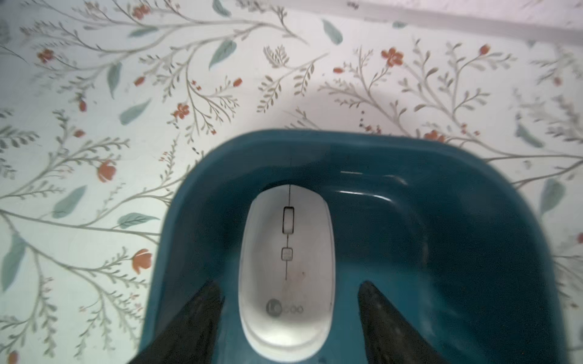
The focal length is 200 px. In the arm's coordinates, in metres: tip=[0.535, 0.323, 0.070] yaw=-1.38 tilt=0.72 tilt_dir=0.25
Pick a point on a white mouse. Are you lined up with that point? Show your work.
White mouse: pixel (288, 261)
Where the gripper would land if lowered vertically: (292, 282)
Error right in the picture ~ -0.002 m
Error up in the picture ~ 0.012 m
Picture right, in the arm's axes = (cos(yaw), sin(yaw)) = (cos(-1.38), sin(-1.38)) = (0.190, -0.982)
Picture up, in the arm's axes = (-sin(yaw), cos(yaw)) = (0.982, 0.190)
Move = error right * picture right + error up * picture up = -0.002 * (0.190, -0.982) + 0.012 * (0.982, 0.190) = (0.011, 0.004) m
Target = tip + move = (0.535, 0.323) + (0.011, 0.004) = (0.546, 0.327) m
Length of the move = sqrt(0.011**2 + 0.004**2) = 0.012 m
Lined up (within 0.02 m)? 0.012 < 0.02, so yes
